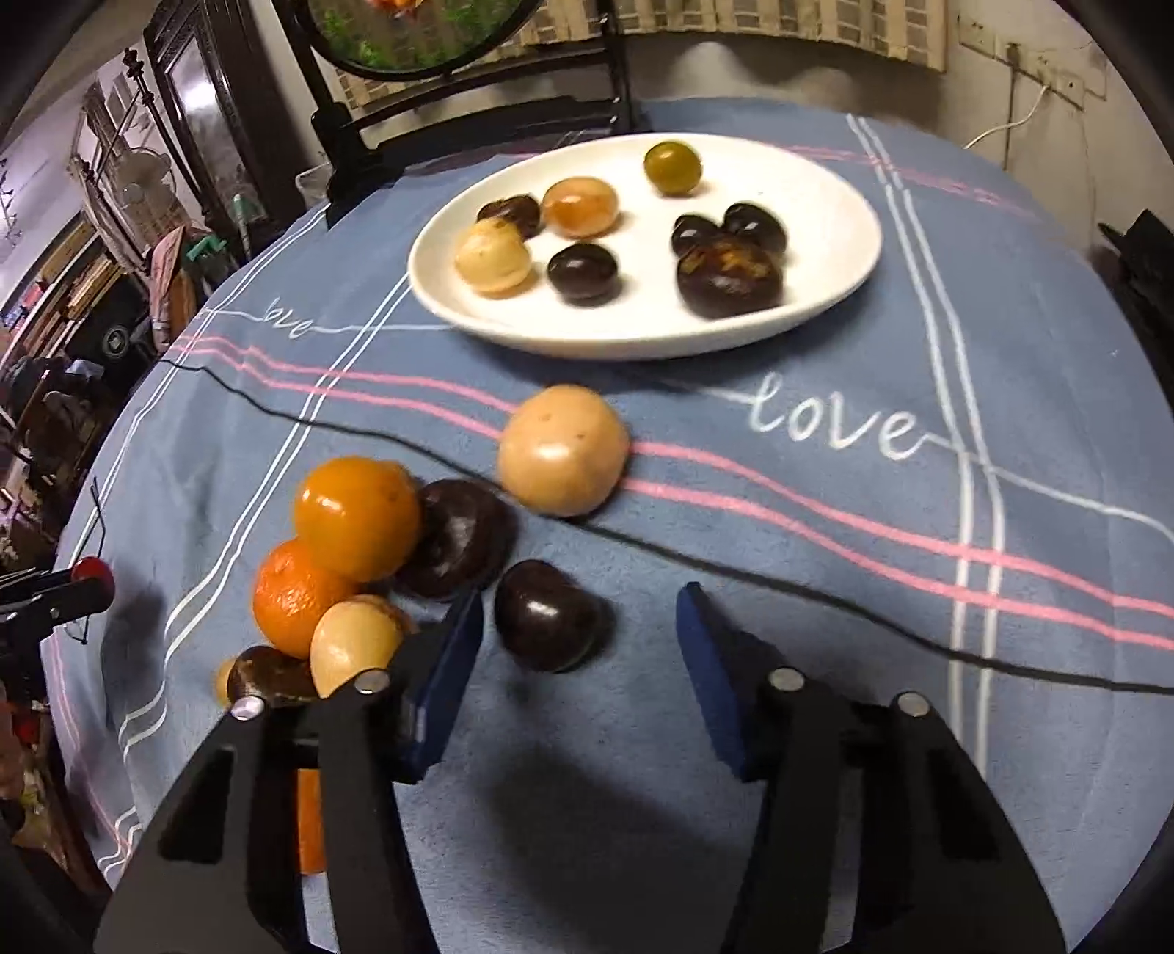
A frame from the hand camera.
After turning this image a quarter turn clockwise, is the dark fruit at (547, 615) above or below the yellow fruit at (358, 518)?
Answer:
below
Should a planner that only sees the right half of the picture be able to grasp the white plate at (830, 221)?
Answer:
yes
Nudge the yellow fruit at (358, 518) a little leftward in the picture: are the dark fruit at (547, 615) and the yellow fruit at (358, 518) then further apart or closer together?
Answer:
further apart
